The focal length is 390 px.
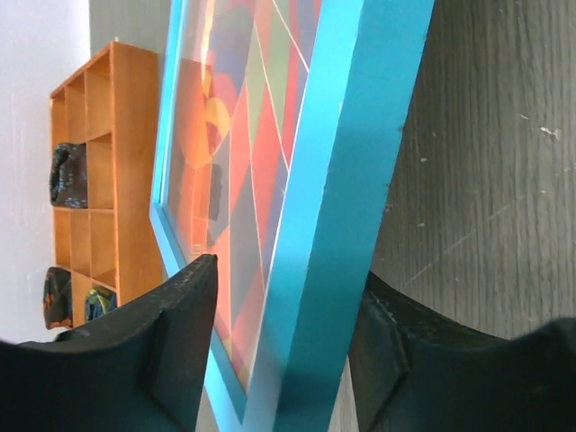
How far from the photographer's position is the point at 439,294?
0.202 metres

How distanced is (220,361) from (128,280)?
27.4 cm

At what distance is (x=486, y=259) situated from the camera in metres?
0.185

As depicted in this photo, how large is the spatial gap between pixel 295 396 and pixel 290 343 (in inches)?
0.68

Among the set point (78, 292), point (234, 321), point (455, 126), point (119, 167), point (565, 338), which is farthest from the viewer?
point (78, 292)

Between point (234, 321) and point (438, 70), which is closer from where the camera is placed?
point (234, 321)

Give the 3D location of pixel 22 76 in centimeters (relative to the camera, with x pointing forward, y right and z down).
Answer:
(55.3, -38.4, -20.1)

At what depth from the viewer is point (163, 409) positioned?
8.5 cm

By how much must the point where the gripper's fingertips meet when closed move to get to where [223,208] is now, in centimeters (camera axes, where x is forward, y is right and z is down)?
(5.3, -3.0, -2.3)

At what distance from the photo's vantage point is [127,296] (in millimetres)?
405

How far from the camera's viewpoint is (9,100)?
0.543m

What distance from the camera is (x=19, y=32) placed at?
0.550 metres

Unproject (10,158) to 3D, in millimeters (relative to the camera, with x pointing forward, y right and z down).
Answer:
(545, -395, -81)

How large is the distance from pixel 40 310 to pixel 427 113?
0.605m

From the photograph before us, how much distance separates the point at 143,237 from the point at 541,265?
364 mm

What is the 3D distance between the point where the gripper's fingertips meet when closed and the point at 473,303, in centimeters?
10.6

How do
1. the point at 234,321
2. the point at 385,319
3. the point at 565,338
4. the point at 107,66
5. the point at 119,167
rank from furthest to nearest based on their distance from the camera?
the point at 107,66 > the point at 119,167 > the point at 234,321 > the point at 385,319 > the point at 565,338

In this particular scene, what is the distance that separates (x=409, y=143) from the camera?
8.38 inches

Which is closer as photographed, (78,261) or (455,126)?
(455,126)

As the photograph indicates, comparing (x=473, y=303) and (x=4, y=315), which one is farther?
(x=4, y=315)

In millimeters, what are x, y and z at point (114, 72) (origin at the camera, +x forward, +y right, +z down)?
(395, -177, -147)

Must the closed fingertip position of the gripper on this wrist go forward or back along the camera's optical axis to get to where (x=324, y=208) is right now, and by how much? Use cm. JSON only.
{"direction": "back", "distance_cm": 5.2}

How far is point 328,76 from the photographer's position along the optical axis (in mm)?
98

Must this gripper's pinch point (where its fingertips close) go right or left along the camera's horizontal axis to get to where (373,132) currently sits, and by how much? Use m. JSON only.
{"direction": "right", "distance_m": 0.025}

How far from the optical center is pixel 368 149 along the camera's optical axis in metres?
0.096

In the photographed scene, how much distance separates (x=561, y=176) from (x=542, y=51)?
0.179ft
